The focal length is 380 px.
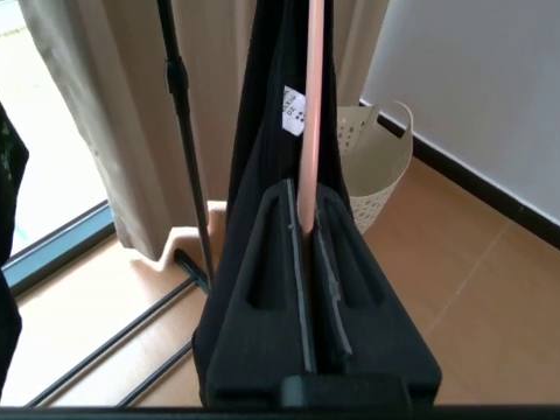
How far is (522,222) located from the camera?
137.1cm

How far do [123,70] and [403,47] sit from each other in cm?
101.1

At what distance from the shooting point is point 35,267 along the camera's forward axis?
1128mm

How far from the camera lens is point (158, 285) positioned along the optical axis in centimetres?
117.3

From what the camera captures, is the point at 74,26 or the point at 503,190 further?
the point at 503,190

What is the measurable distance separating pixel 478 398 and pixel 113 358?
3.320 ft

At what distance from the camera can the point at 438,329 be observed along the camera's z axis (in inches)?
45.20

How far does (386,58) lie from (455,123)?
34.8 cm

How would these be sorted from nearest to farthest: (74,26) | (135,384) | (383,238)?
(74,26), (135,384), (383,238)

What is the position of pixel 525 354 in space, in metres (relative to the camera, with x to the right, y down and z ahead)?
(0.717, 0.422, 1.117)

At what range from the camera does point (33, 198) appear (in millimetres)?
1245

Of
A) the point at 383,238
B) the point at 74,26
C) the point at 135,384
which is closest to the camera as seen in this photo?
the point at 74,26

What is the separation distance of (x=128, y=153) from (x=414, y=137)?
111.3cm

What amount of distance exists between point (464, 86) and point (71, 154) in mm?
1388

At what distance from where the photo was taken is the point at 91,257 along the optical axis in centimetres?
122.2

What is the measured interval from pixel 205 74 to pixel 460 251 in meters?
1.014

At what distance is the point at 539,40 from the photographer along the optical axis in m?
1.064

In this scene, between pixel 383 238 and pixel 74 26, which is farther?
pixel 383 238

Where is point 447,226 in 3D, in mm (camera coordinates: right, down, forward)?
(600, 60, 1375)

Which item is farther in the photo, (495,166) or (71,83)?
(495,166)

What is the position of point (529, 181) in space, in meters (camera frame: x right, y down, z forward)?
(0.839, -0.097, 1.291)

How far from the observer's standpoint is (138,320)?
109.2 cm

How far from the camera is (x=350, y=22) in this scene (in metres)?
1.064
